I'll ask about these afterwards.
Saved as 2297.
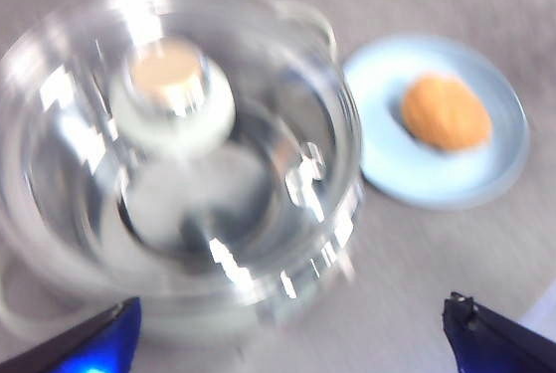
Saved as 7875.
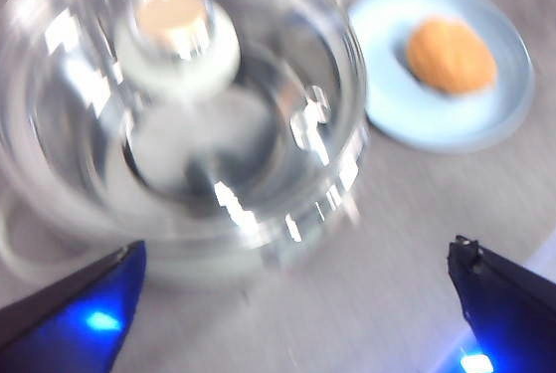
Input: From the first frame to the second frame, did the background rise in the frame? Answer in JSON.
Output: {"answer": "yes"}
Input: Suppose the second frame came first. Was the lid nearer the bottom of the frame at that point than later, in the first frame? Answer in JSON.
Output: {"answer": "no"}
